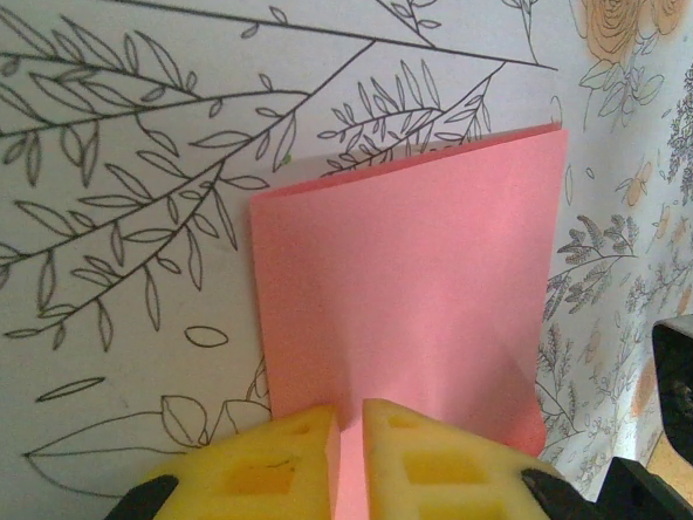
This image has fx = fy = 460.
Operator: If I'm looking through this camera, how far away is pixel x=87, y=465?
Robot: about 6.3 centimeters
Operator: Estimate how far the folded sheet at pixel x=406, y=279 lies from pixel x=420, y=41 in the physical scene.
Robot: about 4.6 centimeters
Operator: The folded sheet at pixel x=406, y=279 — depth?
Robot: about 9.6 centimeters
